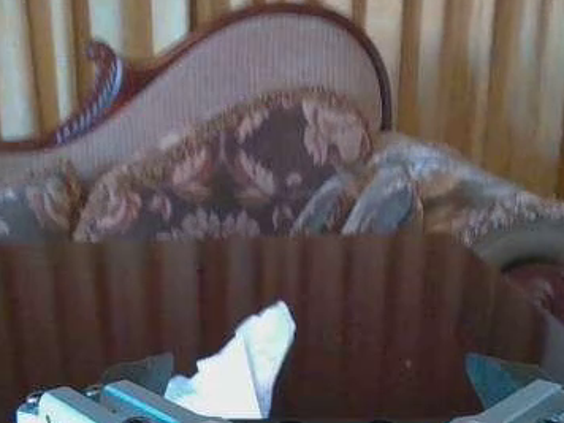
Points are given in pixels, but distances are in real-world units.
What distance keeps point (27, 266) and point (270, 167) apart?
0.986 metres

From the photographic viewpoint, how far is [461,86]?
237.9 cm

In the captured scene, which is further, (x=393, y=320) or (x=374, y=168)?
(x=374, y=168)

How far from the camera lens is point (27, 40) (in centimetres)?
210.8

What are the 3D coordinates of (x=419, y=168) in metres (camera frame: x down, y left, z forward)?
(-0.094, -0.300, 1.356)

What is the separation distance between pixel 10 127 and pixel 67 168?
2.497ft

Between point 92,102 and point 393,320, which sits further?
point 92,102

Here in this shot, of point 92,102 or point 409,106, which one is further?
point 409,106

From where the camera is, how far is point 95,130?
1.701 meters

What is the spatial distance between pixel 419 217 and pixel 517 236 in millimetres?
170

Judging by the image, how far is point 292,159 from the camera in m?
1.493

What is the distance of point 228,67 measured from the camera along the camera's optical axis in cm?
166.5

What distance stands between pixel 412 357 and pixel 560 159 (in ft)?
7.616

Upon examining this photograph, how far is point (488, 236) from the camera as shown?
98.5 cm

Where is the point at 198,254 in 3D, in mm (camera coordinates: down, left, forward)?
(40, 77, 575)

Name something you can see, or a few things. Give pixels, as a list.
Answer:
- white wad [243,362]

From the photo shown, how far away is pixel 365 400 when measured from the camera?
1.194 ft

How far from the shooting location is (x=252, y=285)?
0.514 metres
